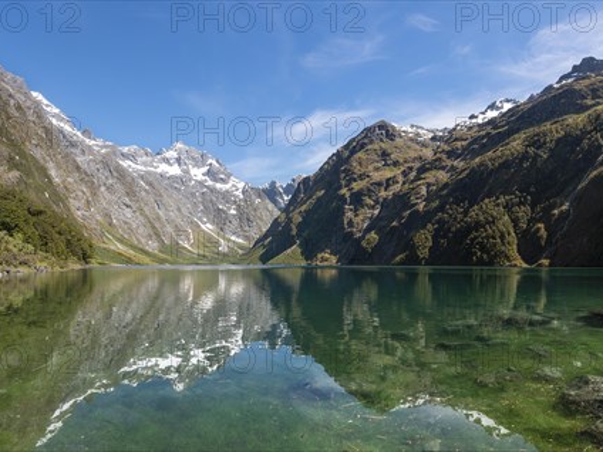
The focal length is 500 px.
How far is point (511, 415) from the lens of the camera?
22926mm

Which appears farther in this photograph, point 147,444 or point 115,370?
point 115,370

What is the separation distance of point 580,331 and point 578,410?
80.0 feet

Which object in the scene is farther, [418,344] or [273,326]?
[273,326]

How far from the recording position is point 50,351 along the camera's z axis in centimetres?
3773

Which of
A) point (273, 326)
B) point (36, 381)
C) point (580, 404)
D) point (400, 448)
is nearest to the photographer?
point (400, 448)

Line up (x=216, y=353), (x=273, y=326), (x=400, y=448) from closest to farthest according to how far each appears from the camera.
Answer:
(x=400, y=448) → (x=216, y=353) → (x=273, y=326)

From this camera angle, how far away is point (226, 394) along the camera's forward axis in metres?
27.9

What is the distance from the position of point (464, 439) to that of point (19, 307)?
59.8 meters

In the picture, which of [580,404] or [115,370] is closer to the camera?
[580,404]

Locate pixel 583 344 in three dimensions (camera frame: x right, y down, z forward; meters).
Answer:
(21.52, 9.06, 37.94)

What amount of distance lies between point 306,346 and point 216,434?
74.5 ft

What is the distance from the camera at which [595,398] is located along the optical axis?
24.0 meters

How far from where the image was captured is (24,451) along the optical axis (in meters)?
18.9

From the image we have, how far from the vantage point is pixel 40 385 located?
2843 centimetres

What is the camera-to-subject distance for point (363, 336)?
154ft

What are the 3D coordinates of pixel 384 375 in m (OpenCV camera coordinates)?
(5.27, 9.48, 31.66)

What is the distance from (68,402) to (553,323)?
145ft

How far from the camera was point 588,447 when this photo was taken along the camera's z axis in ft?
61.4

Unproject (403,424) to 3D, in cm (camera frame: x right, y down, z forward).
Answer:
(456, 889, 2244)

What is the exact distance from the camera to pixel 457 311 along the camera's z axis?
62354 millimetres

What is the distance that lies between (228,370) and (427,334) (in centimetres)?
2037

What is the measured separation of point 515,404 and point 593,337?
2124cm
